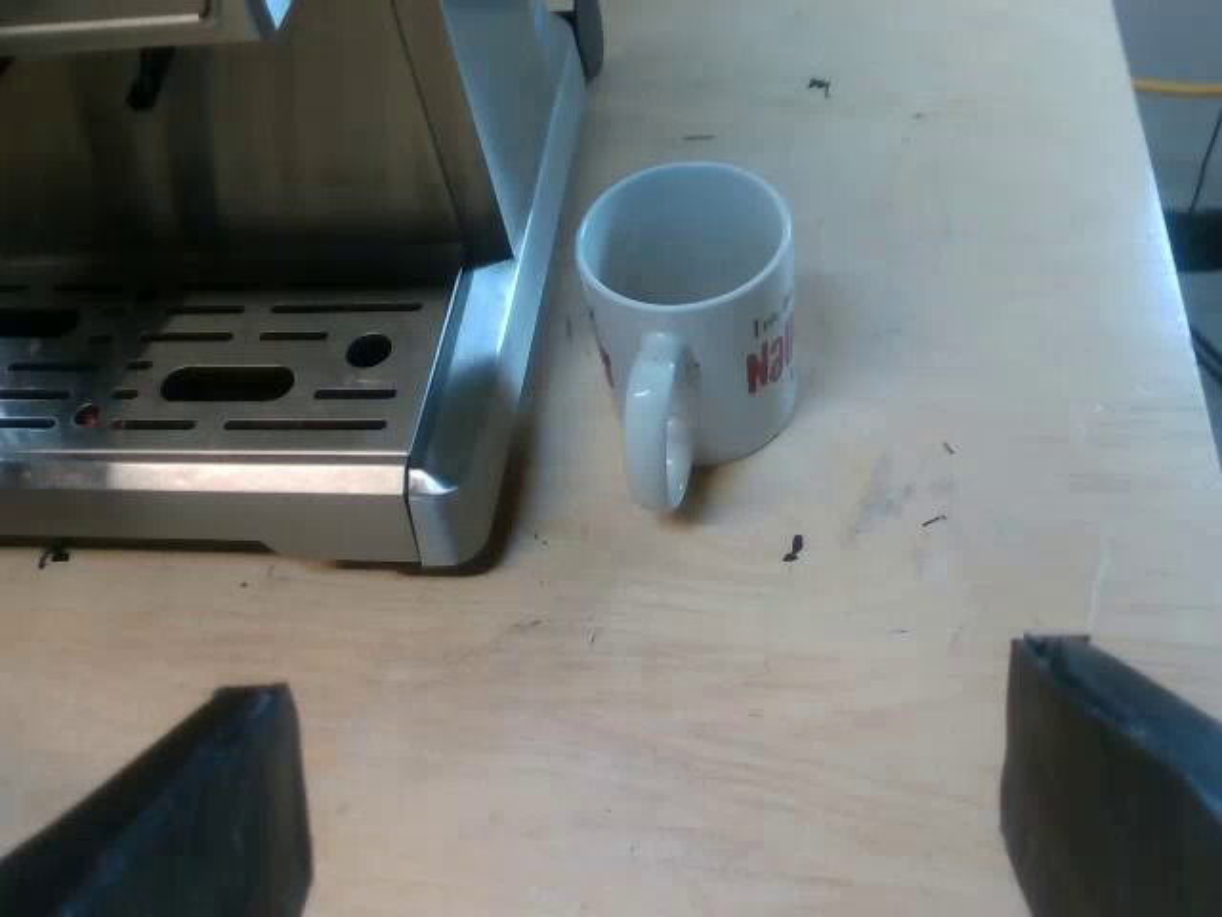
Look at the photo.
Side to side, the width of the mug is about 0.08 metres.
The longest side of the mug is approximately 0.12 metres.
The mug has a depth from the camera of 0.42 metres.
